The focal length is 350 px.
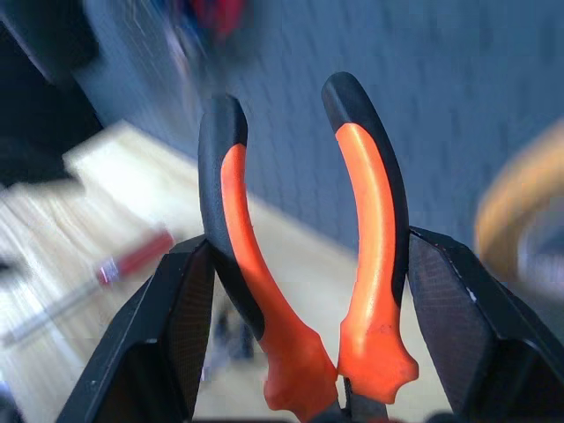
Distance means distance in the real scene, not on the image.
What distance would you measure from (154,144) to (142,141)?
0.033 meters

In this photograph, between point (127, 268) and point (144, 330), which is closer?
point (144, 330)

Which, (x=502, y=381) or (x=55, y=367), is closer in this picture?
(x=502, y=381)

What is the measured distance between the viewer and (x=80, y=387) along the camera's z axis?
2.33 inches

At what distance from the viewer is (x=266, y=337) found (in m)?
0.085

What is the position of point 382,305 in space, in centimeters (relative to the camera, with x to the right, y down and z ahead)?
(2.6, 2.3, 8.5)

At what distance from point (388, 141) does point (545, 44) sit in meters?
0.105

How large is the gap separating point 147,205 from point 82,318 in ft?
0.524

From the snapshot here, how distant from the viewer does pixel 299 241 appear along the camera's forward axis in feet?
1.247

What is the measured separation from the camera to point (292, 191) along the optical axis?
1.160 feet

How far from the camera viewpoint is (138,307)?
0.225 ft

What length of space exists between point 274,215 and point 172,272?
1.100ft

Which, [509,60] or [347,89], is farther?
[509,60]

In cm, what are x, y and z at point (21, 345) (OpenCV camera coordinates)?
(-26.0, 13.5, 35.0)

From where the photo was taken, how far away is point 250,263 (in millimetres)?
87

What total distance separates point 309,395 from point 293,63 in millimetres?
220

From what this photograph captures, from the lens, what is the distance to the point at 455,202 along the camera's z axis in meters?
0.223

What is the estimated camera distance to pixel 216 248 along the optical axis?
3.47 inches

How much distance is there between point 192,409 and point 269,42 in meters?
0.238

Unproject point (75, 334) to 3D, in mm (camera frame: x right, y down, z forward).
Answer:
(-206, 125, 350)

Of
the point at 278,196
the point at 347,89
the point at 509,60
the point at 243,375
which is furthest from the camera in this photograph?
the point at 278,196

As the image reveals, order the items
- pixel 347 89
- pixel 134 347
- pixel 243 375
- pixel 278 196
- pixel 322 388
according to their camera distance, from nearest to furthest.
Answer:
pixel 134 347 → pixel 322 388 → pixel 347 89 → pixel 243 375 → pixel 278 196

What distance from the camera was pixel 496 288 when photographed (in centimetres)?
7.0
